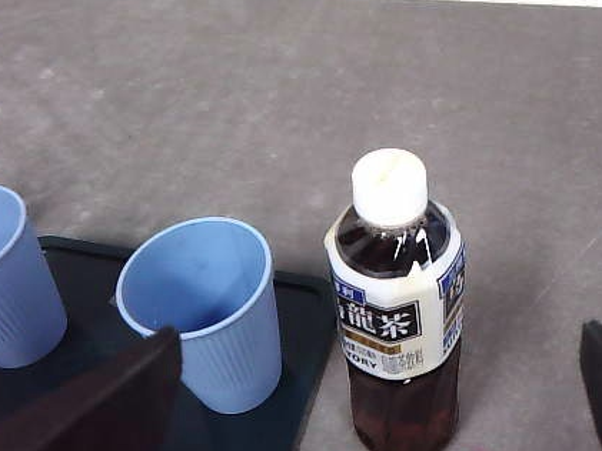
Operator: Does the extended centerline of the gripper come within 5.1 cm of the oolong bottle at [396, 307]? Reply YES or NO.
Robot: NO
Operator: How far forward along the gripper's axis does the oolong bottle at [396, 307] sit relative to the gripper's fingertips?
Robot: 13.0 cm
